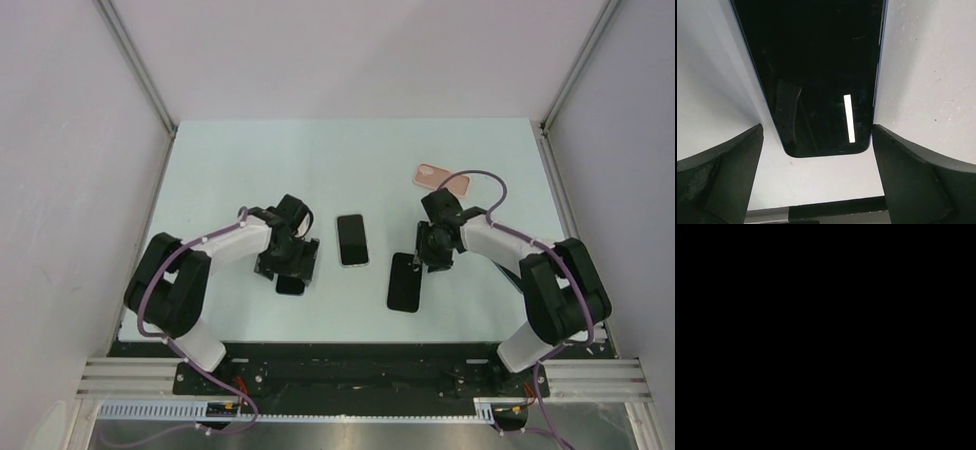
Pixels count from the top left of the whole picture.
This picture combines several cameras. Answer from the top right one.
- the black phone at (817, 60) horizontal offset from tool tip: Right by 0.1 centimeters.
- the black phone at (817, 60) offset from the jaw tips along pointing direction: 0.8 centimeters.
